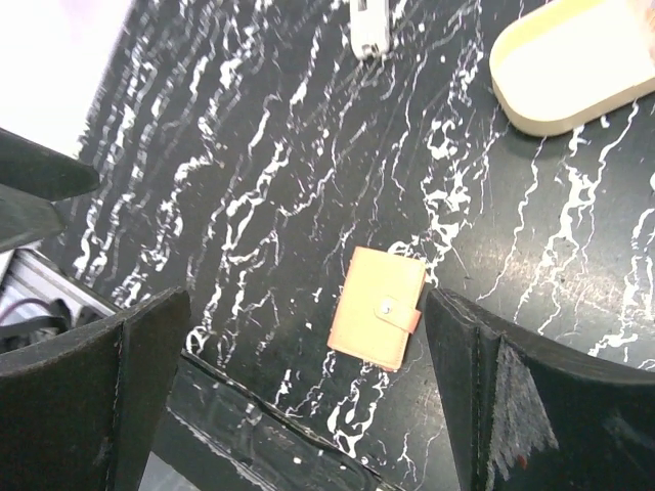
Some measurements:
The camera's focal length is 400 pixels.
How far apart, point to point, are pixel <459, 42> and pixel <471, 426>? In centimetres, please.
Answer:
approx 41.9 cm
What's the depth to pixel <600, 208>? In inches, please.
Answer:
Somewhere near 13.4 in.
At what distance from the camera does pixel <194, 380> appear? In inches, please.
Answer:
Pixel <194, 380> sits about 19.1 in away.
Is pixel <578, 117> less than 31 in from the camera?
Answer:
yes
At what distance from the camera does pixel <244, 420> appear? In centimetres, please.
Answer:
Roughly 44.9 cm from the viewpoint.
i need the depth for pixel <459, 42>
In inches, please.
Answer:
I'd say 16.4 in.
